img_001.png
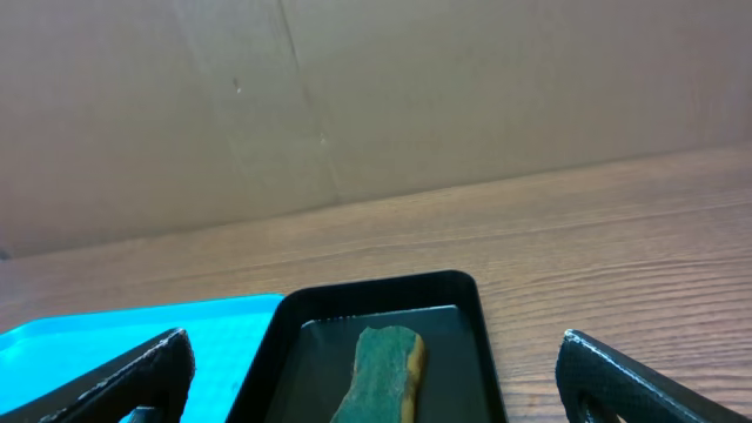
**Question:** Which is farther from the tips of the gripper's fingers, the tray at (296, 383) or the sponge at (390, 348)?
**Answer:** the tray

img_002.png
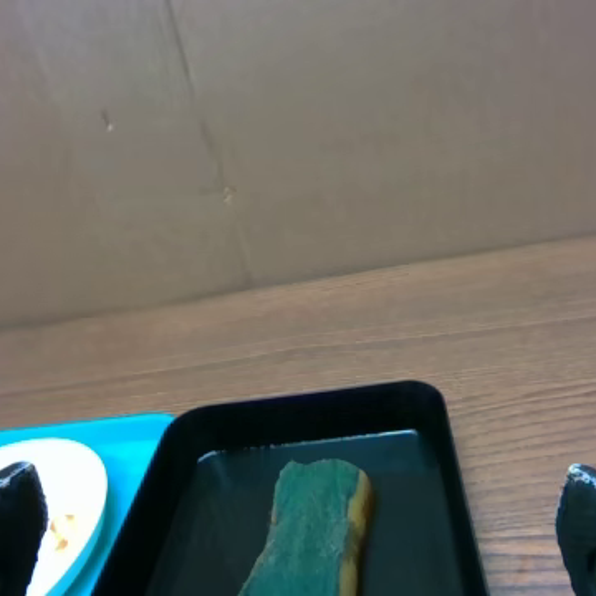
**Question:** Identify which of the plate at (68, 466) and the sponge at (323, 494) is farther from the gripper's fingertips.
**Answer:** the plate

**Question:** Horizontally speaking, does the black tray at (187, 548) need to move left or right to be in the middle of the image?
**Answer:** right

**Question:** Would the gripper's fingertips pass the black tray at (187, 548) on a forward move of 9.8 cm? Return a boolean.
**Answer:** false

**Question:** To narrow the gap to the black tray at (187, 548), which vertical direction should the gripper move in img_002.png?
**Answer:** down

